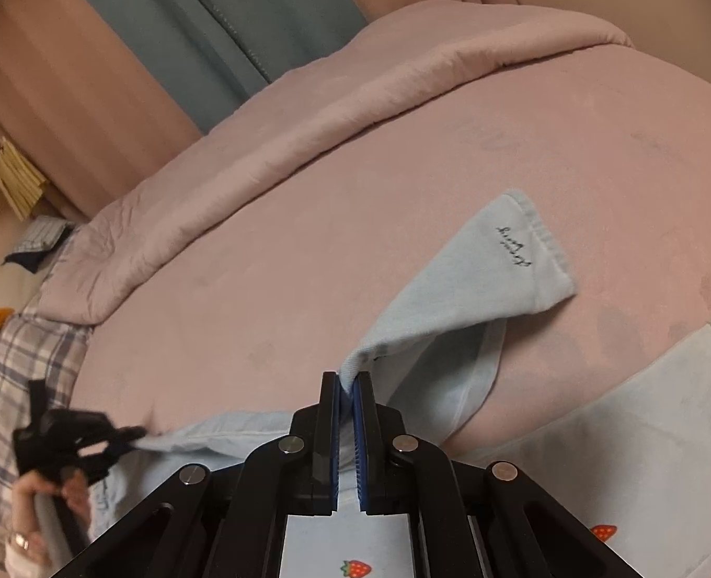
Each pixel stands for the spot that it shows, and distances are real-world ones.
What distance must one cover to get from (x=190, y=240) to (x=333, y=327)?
1.596 feet

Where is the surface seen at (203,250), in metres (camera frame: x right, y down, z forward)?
(-0.284, -0.073, 0.555)

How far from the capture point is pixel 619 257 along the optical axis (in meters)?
0.174

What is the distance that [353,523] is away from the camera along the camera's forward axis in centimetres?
15.4

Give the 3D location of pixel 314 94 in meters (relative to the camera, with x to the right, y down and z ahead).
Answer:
(-0.087, -0.434, 0.623)

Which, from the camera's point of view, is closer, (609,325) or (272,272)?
(609,325)

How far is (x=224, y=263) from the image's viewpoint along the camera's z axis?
47.3cm

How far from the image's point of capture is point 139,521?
0.144 ft

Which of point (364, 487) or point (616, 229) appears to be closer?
point (364, 487)

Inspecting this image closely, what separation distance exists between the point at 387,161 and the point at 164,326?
43.0cm

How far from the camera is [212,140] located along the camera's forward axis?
91.6cm

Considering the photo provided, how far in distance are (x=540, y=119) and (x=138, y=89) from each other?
1397 mm

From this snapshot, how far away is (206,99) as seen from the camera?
1025mm

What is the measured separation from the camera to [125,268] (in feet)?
2.146

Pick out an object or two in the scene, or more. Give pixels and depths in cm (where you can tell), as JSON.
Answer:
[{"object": "pants", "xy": [477, 280]}, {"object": "pink bed", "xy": [293, 254], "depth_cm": 38.2}, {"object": "plaid pillow", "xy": [16, 386]}]

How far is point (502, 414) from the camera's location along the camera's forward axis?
0.545 ft

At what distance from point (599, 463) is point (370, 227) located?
293 millimetres

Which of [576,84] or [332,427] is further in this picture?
[576,84]
